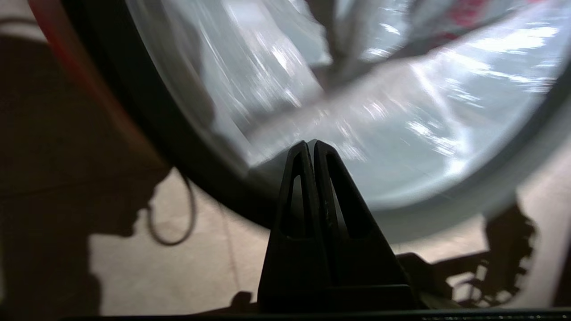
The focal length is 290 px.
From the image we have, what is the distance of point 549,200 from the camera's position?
24.35 inches

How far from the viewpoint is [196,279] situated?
1.497 feet

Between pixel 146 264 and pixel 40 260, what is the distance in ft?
0.427

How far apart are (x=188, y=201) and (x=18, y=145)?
0.666 feet

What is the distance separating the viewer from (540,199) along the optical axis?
24.03 inches

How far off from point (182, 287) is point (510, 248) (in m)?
0.684

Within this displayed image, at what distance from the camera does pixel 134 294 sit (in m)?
0.437

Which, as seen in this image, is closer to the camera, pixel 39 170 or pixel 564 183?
pixel 39 170

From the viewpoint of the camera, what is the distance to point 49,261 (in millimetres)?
389

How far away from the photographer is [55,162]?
1.147 ft

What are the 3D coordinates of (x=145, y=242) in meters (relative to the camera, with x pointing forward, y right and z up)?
(0.414, -0.199, -0.113)

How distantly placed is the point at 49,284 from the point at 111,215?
136mm

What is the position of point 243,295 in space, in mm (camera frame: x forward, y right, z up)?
(491, -70, -225)

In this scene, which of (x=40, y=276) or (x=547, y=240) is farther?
(x=547, y=240)

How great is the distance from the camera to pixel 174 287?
17.79 inches

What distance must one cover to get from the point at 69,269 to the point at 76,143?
18.5 cm

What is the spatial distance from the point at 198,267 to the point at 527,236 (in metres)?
0.701

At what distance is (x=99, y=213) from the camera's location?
1.258 feet

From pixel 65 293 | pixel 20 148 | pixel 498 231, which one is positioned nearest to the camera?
pixel 20 148

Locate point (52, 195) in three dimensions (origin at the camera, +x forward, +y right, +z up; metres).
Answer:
(0.361, -0.291, -0.040)

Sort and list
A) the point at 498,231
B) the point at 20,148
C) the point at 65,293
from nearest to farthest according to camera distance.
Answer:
the point at 20,148 → the point at 65,293 → the point at 498,231

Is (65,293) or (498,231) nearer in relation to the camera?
(65,293)

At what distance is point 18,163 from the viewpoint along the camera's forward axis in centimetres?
34.0
